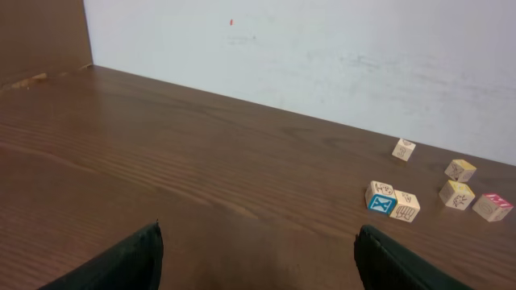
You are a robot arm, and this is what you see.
**Question:** Am I, at my fingertips, closer than 20 cm to the blue-lettered block located at column 380, row 197? Format: JSON
**Answer:** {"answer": false}

**Question:** Am I, at my fingertips, closer than 30 cm to the small cream wooden alphabet cube located at column 457, row 196? Format: JSON
**Answer:** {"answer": false}

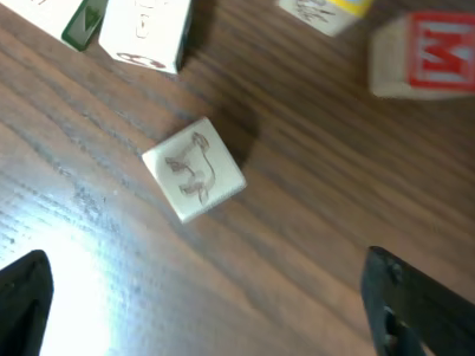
**Question:** Am I, at my fingertips, closer than 10 cm to the block located at column 192, row 164? Format: JSON
**Answer:** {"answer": true}

